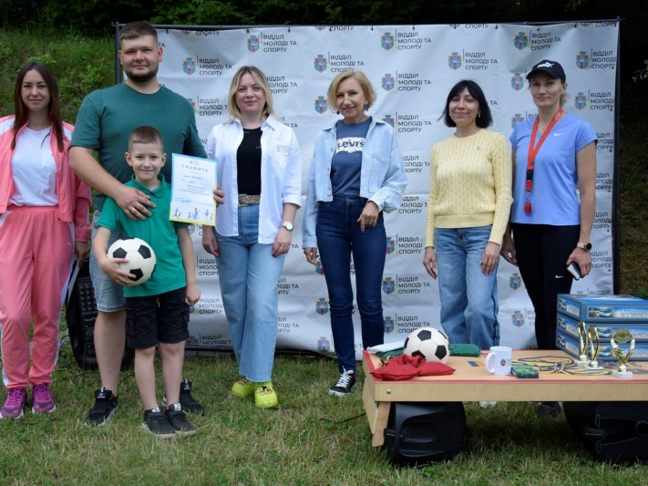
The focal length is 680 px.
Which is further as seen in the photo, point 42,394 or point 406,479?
point 42,394

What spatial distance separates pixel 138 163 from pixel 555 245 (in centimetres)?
214

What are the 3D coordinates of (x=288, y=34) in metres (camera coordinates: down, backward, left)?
(-1.46, -4.77, 0.25)

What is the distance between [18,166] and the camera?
11.5 feet

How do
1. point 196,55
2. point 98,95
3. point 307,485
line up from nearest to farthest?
point 307,485 → point 98,95 → point 196,55

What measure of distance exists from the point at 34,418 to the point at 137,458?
0.85 meters

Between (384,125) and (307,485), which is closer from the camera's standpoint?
(307,485)

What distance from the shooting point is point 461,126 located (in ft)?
12.6

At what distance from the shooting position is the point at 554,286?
3.59 metres

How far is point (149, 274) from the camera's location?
315 cm

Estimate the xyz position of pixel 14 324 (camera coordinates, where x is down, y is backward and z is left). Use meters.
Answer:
(0.42, -3.53, 1.61)

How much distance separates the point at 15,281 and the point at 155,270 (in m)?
0.82

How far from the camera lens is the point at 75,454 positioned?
302cm

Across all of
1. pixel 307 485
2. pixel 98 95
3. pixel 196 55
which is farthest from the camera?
pixel 196 55

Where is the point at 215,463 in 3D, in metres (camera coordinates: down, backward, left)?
(0.95, -2.94, 0.47)

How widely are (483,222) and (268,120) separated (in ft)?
4.30

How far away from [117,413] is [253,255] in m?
1.11

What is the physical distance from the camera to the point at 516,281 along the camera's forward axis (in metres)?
5.05

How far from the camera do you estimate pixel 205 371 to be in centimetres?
461

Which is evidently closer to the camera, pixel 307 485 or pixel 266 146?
pixel 307 485

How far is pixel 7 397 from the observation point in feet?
11.9

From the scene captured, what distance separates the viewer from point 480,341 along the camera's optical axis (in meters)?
3.83

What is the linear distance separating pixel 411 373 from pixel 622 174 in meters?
5.18
